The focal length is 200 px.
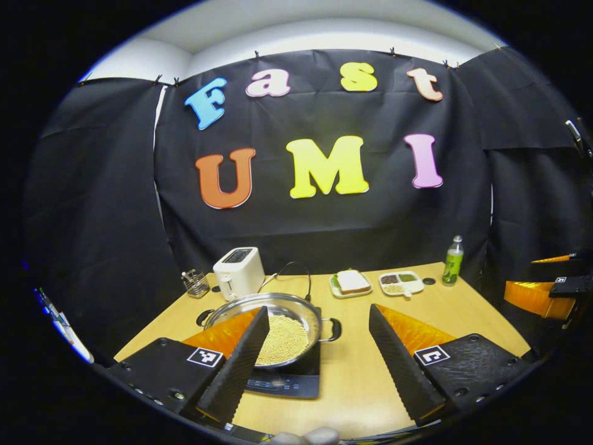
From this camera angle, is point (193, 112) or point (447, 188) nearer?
point (447, 188)

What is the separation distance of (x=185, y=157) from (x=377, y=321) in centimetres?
107.9

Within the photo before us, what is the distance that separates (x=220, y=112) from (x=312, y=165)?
0.598 metres

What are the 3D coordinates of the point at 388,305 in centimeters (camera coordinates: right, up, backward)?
(26.7, -28.6, -49.7)

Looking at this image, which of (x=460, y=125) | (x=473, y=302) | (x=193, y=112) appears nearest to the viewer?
(x=473, y=302)

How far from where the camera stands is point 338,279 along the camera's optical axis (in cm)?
66.4

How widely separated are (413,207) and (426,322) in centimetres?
59.5

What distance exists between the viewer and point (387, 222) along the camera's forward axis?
2.663 ft

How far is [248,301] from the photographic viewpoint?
0.465 meters

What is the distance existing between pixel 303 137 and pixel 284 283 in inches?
28.30

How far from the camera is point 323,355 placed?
13.58 inches

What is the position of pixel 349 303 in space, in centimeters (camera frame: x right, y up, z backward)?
(16.0, -29.3, -55.9)

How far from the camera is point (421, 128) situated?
2.307ft

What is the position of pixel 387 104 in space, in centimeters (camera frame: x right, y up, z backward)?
(42.0, 67.2, -73.0)

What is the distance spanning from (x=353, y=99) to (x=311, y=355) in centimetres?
112.0

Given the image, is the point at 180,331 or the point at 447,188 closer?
the point at 180,331

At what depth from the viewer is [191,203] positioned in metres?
0.887

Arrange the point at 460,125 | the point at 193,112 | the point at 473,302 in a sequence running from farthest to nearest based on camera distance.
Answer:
the point at 193,112 > the point at 460,125 > the point at 473,302

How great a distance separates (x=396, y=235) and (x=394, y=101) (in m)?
0.768

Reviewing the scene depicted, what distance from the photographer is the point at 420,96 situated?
66.8 centimetres

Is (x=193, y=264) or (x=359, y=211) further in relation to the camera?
(x=193, y=264)

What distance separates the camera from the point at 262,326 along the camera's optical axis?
0.426ft

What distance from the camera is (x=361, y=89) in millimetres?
739
